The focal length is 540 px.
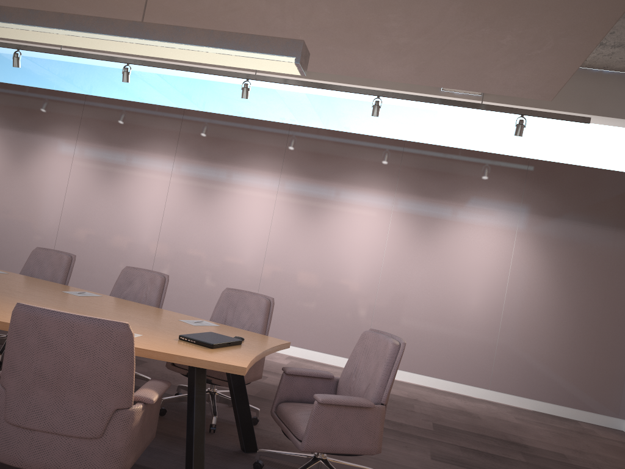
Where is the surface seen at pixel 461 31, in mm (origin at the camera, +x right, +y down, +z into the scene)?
(1053, -1438, 3836)

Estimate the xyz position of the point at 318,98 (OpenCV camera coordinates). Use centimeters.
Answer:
(9, -192, 763)

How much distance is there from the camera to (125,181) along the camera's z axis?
7.70m

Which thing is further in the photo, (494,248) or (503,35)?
(494,248)

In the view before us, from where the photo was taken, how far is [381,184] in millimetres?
7061

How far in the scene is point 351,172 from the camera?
23.4 ft

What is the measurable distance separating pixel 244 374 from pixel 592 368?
213 inches

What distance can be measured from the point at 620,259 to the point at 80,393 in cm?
637

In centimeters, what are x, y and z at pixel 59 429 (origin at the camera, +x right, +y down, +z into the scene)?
(-98, 75, 209)

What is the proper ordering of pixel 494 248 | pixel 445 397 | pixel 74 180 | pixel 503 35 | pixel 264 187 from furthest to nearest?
pixel 74 180 > pixel 264 187 > pixel 494 248 > pixel 445 397 > pixel 503 35

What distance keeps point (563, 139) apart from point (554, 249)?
1.49 m

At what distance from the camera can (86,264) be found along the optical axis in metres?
7.72

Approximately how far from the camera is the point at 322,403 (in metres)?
2.85

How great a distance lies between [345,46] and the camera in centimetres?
449

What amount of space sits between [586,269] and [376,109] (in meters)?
3.24

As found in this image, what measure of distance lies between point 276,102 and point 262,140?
0.73 metres

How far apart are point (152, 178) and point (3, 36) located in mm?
4042

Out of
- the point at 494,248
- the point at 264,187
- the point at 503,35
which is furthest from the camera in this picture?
the point at 264,187

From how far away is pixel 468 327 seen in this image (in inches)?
266

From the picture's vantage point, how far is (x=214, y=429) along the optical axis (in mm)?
3736

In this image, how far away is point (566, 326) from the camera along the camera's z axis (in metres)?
6.55

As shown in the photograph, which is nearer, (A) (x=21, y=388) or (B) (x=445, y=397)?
(A) (x=21, y=388)

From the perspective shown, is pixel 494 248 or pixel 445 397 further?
pixel 494 248
